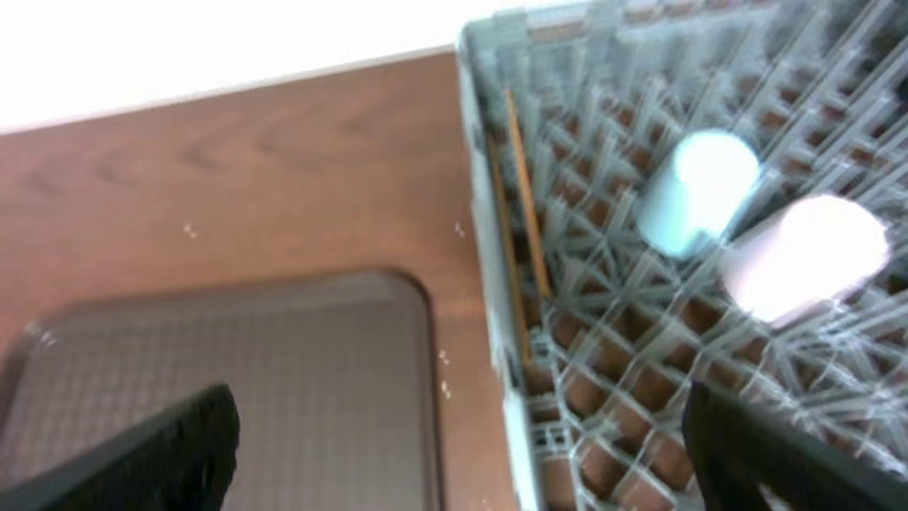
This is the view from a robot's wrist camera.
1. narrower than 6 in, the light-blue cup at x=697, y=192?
yep
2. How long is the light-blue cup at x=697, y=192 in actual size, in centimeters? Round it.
approx. 10 cm
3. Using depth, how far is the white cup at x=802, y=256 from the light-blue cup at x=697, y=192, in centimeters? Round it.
approx. 8 cm
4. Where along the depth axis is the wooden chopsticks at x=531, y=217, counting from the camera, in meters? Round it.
approx. 0.43 m
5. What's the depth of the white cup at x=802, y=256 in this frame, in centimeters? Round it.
approx. 29 cm
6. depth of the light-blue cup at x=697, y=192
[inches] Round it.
approx. 13 in
